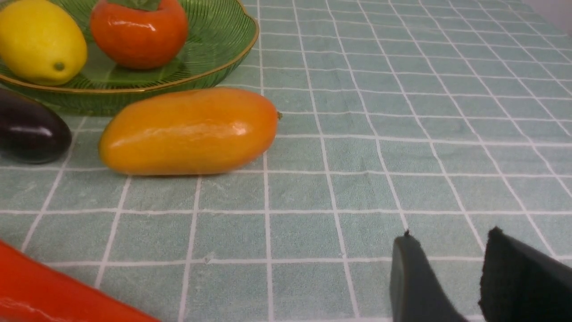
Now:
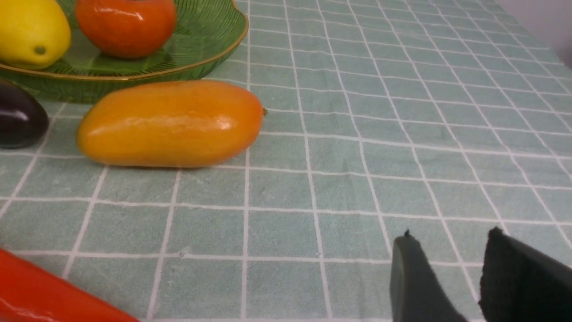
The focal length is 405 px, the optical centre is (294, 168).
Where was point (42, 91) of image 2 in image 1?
[63, 106]
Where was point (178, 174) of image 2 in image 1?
[199, 181]
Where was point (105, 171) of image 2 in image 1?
[128, 181]
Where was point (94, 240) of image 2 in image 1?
[122, 249]
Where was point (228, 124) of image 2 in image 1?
[243, 129]
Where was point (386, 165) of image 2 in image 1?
[405, 161]
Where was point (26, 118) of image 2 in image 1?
[49, 134]
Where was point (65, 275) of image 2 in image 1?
[97, 285]
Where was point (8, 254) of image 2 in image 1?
[40, 267]
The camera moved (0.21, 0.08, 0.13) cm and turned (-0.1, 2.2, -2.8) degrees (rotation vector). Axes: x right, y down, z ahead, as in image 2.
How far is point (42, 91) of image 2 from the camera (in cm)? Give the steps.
Same point in image 1: (63, 106)
Lens distortion: small
Without the rotation = (63, 106) rotated by (0.1, -2.2, 2.8) degrees = (45, 92)
Shift in x = 45 - 42 = 3 px, too small to triangulate
Depth by eye ≈ 31.1 cm
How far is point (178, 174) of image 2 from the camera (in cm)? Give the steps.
Same point in image 1: (199, 181)
Lens distortion: small
Without the rotation = (199, 181) rotated by (0.1, -2.2, 2.8) degrees = (182, 175)
Shift in x = 182 - 178 = 4 px, too small to triangulate
Depth by eye ≈ 28.6 cm
